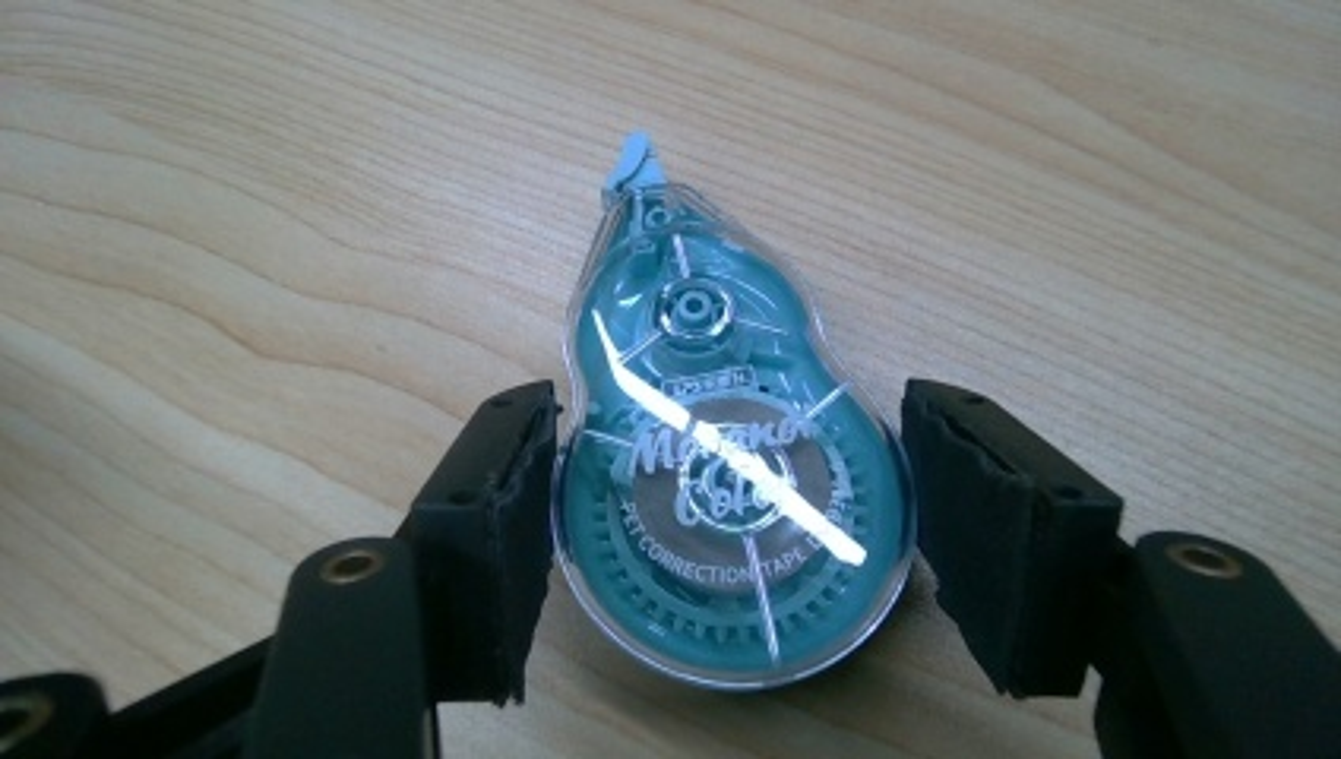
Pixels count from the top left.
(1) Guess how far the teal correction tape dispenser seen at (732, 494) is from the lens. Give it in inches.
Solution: 3.0
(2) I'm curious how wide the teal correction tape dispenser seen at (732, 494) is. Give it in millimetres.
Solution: 39
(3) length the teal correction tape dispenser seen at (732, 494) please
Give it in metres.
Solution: 0.056
